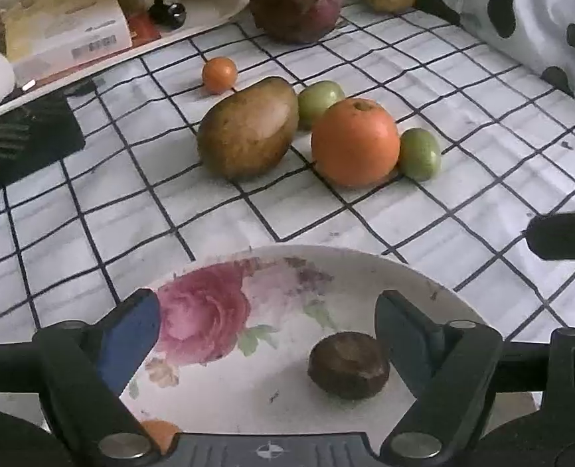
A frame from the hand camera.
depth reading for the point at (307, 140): 32.4 cm
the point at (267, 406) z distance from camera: 21.1 cm
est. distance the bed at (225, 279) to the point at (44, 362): No bed visible
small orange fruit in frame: Yes
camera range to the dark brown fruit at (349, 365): 19.9 cm
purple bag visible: No
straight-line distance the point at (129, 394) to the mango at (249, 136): 15.7 cm
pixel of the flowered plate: (359, 276)
